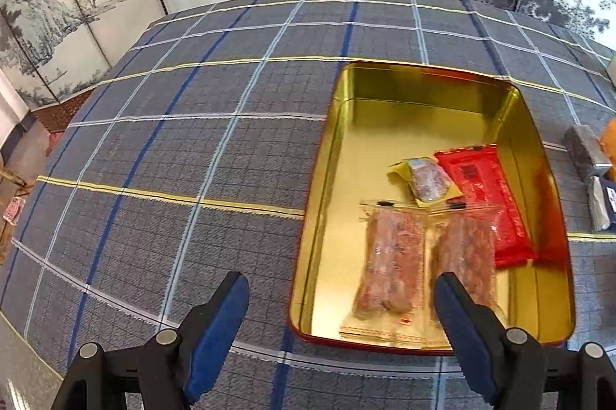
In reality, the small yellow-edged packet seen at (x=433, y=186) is 42mm wide.
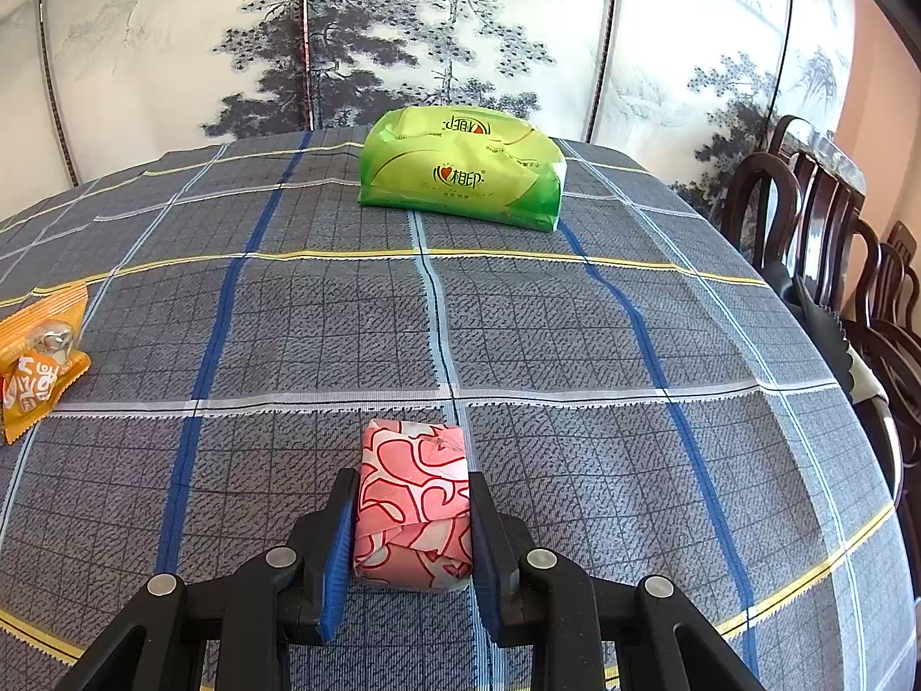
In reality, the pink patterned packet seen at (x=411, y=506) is 29mm wide.
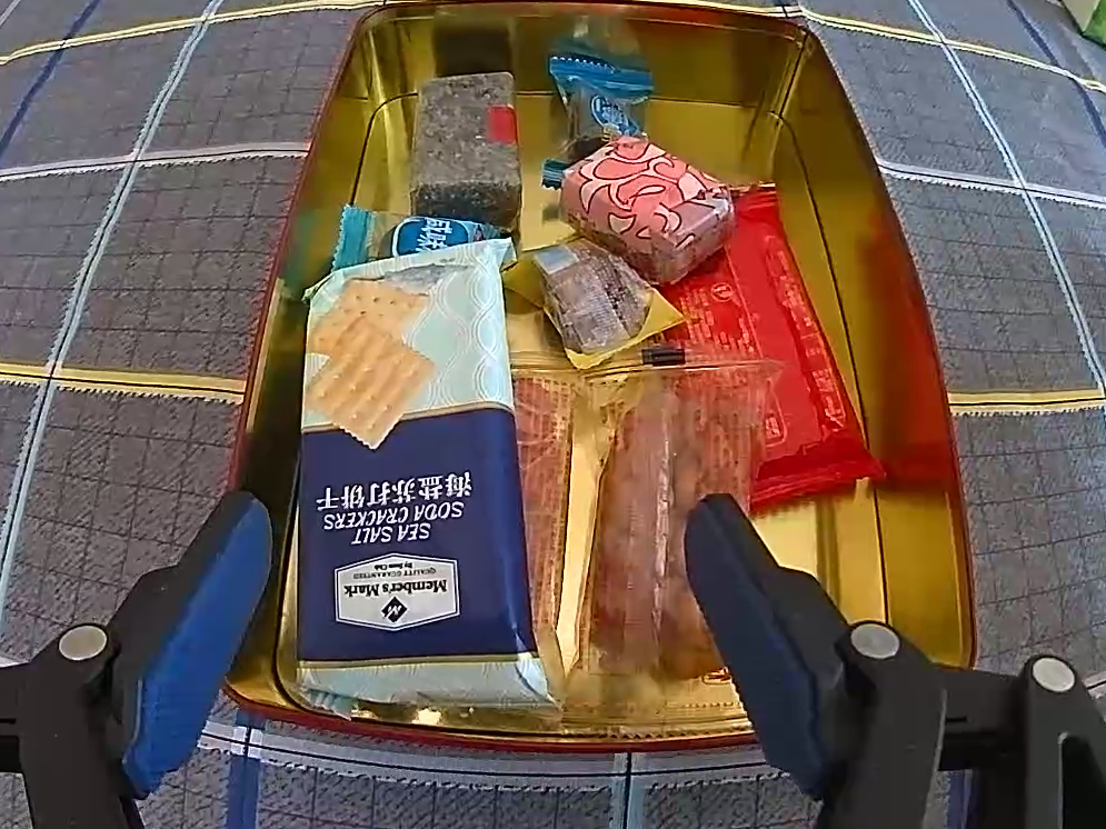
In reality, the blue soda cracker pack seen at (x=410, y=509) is 55mm wide.
